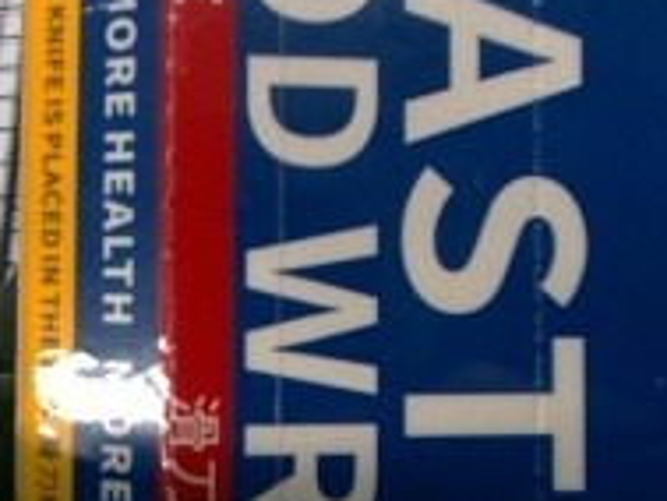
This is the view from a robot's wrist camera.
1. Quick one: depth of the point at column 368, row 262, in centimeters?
5.6
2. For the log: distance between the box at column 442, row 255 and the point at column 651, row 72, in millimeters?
20
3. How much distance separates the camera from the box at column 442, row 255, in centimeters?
5.7
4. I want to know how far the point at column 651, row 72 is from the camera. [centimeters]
5.8
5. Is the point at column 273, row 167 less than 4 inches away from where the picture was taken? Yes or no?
yes
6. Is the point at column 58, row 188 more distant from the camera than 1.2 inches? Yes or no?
yes
